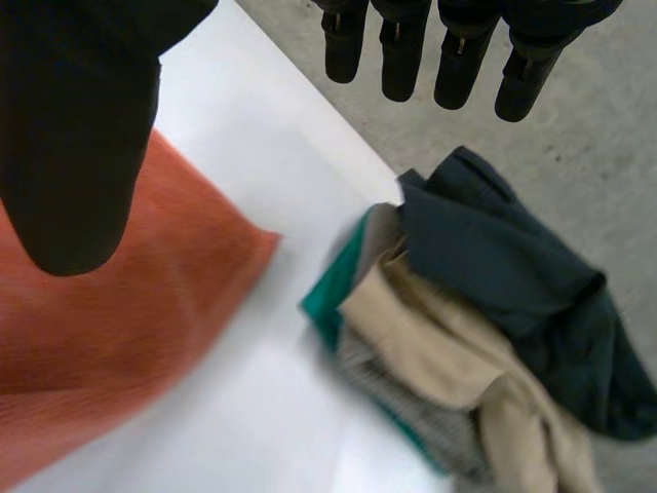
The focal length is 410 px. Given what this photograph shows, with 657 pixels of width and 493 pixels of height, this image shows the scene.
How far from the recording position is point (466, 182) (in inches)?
10.83

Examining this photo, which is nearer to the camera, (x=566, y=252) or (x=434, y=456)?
(x=566, y=252)

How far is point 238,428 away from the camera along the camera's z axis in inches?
9.45

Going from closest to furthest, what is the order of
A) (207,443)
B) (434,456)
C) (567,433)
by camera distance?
1. (207,443)
2. (567,433)
3. (434,456)

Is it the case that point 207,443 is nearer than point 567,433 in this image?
Yes

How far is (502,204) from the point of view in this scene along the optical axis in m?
0.270

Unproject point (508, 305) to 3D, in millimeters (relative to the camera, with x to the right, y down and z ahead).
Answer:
(114, 39, 249)

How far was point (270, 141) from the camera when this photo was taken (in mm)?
453

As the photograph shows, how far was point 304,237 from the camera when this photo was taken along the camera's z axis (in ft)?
1.291

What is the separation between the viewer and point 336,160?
1.810 feet

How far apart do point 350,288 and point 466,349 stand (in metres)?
0.102

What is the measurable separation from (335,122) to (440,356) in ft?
1.514

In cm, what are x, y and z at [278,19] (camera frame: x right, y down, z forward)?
(-7.2, -35.1, 62.9)

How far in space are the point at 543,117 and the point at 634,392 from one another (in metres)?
0.472

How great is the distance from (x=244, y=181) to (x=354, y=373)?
0.664 feet

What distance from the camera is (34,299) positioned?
7.87 inches

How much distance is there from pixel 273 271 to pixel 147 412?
15.1 centimetres

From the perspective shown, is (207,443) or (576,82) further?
(576,82)

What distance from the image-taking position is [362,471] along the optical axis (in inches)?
11.29

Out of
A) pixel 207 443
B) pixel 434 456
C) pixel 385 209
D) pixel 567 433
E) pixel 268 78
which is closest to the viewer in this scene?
pixel 207 443

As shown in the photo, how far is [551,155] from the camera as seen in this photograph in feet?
2.049

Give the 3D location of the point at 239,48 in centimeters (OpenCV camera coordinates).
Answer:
(-11.3, -25.8, 53.5)

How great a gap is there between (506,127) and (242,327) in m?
0.534
